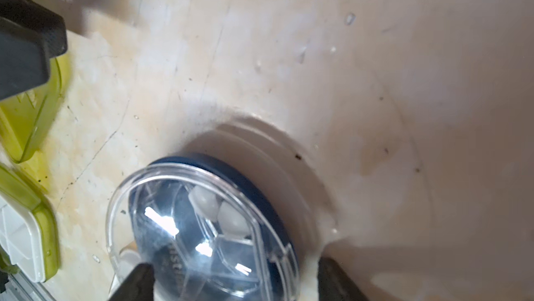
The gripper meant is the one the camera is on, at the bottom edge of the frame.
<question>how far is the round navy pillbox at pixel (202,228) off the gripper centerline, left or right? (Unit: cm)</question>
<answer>1.2 centimeters left</answer>
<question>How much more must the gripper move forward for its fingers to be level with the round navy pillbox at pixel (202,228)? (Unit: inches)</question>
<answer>0.7 inches</answer>
